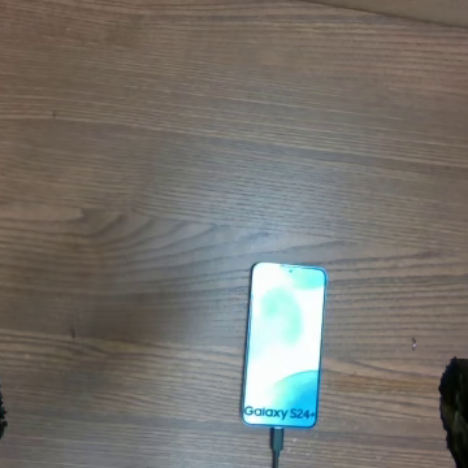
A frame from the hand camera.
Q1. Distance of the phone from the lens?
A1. About 41.7 cm.

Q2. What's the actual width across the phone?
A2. That'd be about 7.4 cm.

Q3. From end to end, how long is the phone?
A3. Best guess, 15.7 cm.

